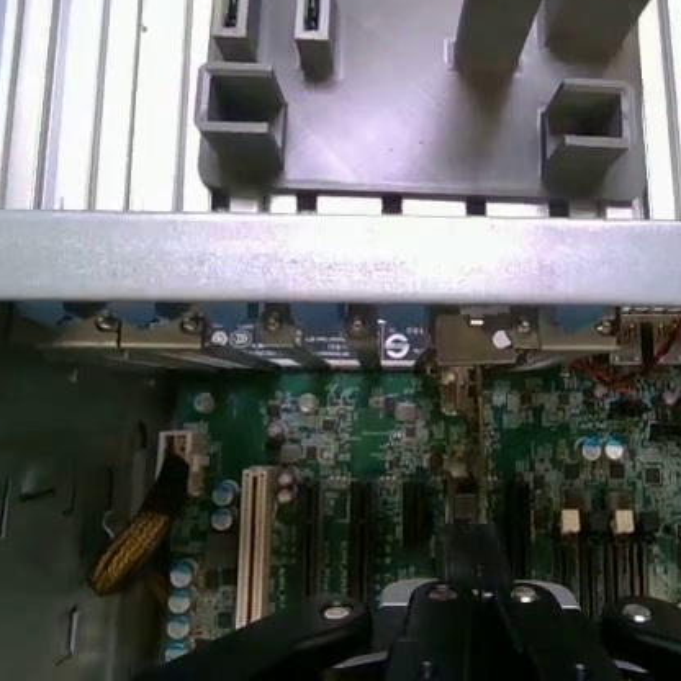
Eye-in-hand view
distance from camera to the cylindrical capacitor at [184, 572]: 24.4cm
